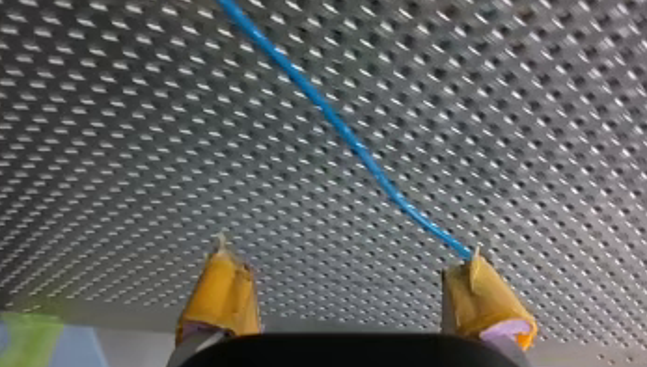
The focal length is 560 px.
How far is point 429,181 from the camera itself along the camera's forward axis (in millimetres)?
401

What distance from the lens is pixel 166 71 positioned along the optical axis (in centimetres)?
35.1

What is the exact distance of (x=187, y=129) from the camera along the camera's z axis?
1.279 feet

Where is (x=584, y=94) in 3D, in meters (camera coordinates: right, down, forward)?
(0.157, -0.054, 0.334)

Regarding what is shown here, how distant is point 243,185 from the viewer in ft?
1.399

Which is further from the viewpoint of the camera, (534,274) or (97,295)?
(97,295)

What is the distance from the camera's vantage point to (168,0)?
313 millimetres

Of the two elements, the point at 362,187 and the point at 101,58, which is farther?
the point at 362,187

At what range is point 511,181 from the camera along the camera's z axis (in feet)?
1.287

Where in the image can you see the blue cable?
(345, 131)

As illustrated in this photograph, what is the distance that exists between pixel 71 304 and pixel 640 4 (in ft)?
1.892

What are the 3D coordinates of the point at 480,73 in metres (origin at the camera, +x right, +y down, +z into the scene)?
(0.092, -0.065, 0.329)

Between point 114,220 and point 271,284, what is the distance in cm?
15.1

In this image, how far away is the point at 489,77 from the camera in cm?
32.9

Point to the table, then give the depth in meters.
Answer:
(597, 95), 0.331 meters

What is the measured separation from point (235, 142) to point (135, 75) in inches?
3.10

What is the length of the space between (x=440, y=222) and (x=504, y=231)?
0.051 metres

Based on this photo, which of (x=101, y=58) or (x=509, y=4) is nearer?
(x=509, y=4)

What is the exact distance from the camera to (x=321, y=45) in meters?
0.324
